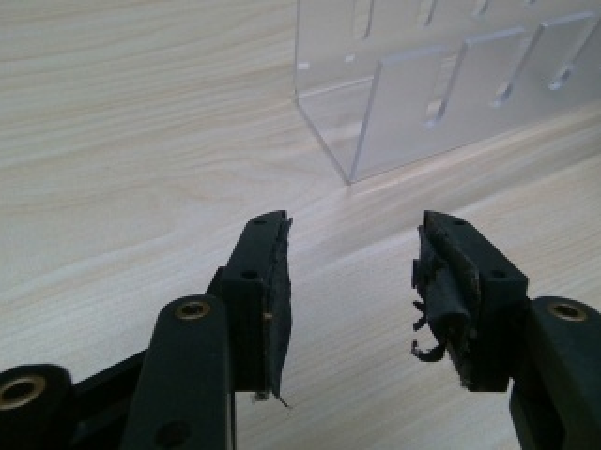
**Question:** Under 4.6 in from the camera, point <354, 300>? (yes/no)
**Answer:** No

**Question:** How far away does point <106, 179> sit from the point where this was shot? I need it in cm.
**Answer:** 18.7 cm from the camera.

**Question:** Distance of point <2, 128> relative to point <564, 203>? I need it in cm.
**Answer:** Just about 27.4 cm.

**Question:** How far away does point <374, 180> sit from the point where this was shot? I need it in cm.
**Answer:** Looks like 19.5 cm.

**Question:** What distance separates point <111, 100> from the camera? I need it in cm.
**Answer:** Its depth is about 21.5 cm.

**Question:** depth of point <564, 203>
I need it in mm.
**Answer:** About 194 mm from the camera.

